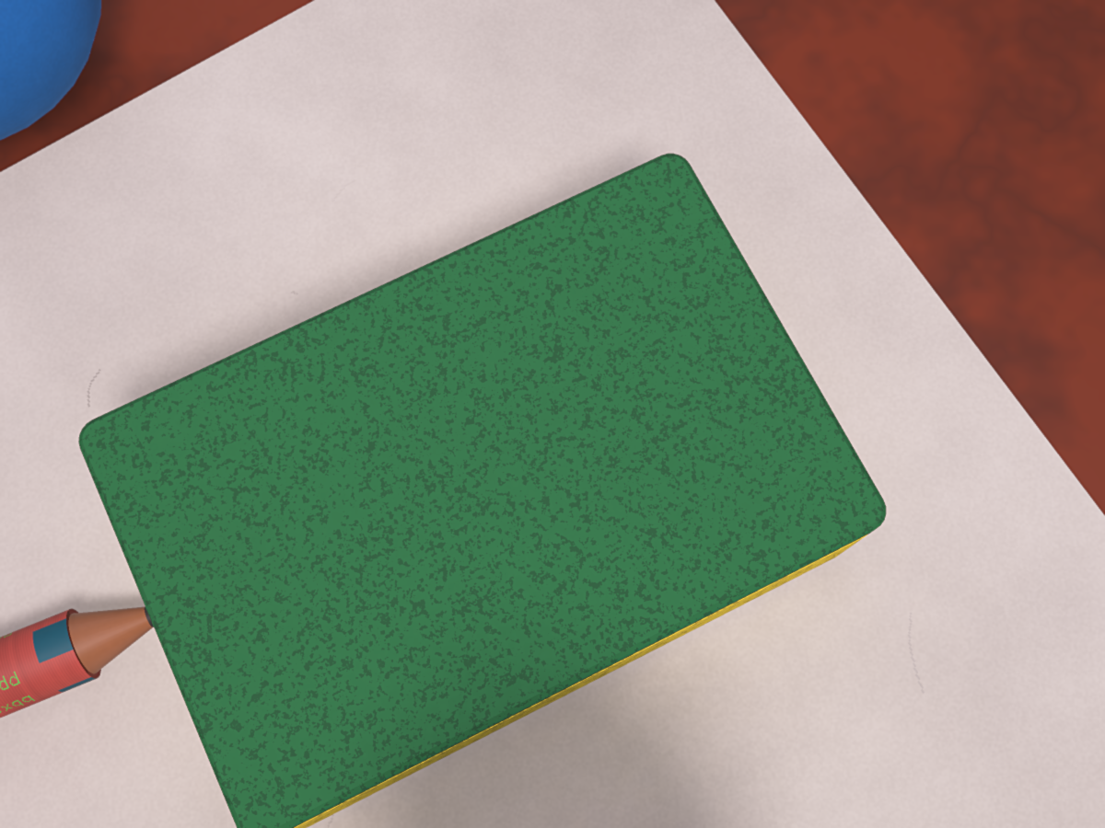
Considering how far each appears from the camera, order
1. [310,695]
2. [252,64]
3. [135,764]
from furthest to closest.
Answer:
1. [252,64]
2. [135,764]
3. [310,695]

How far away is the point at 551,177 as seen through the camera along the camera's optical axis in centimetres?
25.4

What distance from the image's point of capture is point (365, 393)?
207 millimetres

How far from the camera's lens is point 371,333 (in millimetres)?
210

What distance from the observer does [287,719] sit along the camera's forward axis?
0.194 m

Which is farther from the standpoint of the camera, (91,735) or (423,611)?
(91,735)

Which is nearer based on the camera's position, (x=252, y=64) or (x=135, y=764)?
(x=135, y=764)

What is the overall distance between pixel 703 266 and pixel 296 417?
7.2 cm

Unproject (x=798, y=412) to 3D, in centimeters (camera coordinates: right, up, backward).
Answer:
(4.0, 0.0, -20.6)

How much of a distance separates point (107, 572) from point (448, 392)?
7.8cm

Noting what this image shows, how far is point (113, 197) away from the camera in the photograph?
25.3 cm

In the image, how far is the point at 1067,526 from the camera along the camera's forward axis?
23.5cm

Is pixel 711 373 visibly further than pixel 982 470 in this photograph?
No

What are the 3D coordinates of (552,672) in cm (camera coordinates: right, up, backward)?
(0.0, -4.0, -19.6)

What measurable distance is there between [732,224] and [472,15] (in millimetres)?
70

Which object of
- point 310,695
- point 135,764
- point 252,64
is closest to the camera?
point 310,695

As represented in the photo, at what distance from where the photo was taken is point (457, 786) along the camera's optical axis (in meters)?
0.224

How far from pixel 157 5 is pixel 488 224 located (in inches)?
3.40

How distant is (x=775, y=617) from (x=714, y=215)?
7.4 centimetres

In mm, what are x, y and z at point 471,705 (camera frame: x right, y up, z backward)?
(-13, -45, -194)

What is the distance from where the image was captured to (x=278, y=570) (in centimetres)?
20.0

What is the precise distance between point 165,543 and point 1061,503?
160 millimetres

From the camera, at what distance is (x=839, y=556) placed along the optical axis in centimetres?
23.4
